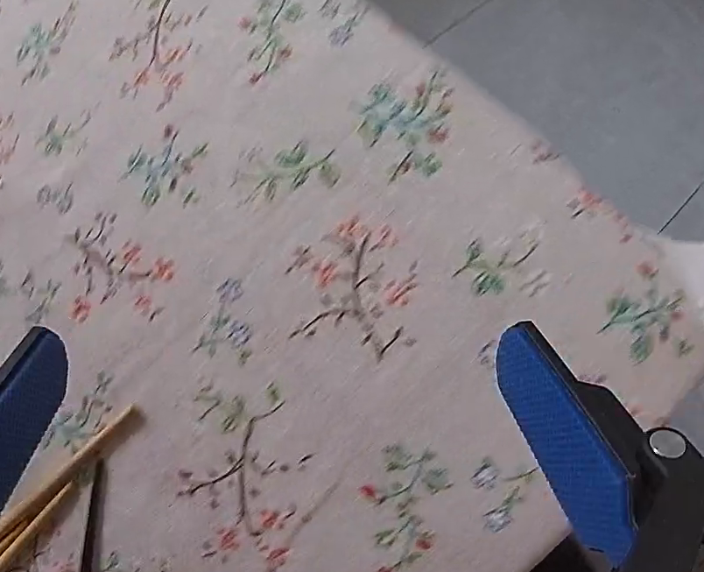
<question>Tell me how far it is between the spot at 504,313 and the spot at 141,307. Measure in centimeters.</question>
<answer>Somewhere around 15.0cm.</answer>
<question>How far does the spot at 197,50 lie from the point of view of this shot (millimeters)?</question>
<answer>It's about 242mm away.</answer>
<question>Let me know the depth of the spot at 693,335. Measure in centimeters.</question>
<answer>Maybe 19.4cm.</answer>
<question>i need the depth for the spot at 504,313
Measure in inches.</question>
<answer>Maybe 8.0in.</answer>
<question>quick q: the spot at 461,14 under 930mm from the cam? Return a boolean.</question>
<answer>True</answer>
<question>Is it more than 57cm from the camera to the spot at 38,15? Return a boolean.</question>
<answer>False</answer>
